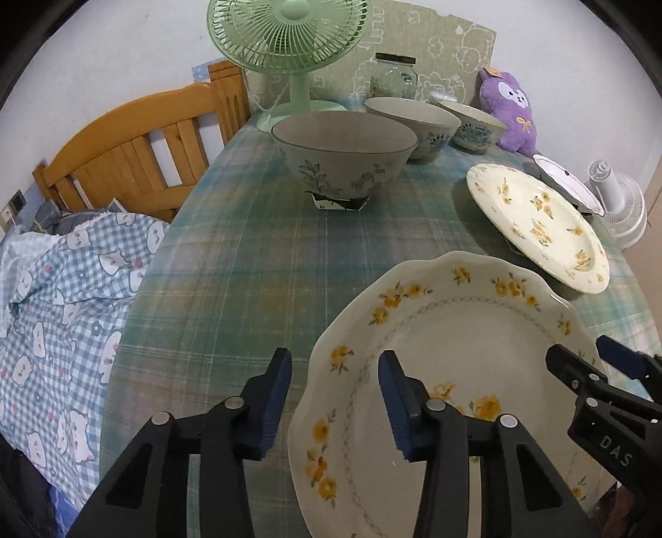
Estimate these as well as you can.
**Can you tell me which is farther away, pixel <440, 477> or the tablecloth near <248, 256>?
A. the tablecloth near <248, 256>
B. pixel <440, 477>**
A

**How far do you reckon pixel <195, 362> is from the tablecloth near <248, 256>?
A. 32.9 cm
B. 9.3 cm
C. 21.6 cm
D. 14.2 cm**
B

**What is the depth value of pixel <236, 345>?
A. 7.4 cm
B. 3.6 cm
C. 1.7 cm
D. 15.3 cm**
D

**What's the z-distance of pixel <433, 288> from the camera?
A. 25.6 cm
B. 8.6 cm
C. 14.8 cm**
C

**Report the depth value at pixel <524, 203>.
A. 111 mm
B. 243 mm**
B

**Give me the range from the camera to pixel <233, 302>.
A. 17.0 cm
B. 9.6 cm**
A

